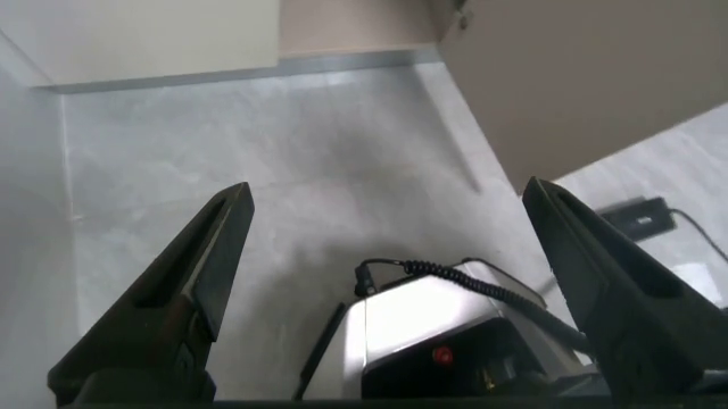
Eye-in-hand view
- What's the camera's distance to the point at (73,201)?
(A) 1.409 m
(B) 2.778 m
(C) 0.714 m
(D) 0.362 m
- (C)
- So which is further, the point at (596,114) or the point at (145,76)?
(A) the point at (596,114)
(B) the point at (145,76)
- (B)
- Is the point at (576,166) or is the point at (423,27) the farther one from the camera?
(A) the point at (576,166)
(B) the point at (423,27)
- (B)
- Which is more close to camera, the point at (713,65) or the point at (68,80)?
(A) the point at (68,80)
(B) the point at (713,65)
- (B)
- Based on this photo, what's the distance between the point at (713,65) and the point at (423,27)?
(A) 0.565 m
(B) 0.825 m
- (A)
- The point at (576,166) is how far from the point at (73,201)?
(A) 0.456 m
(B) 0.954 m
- (B)
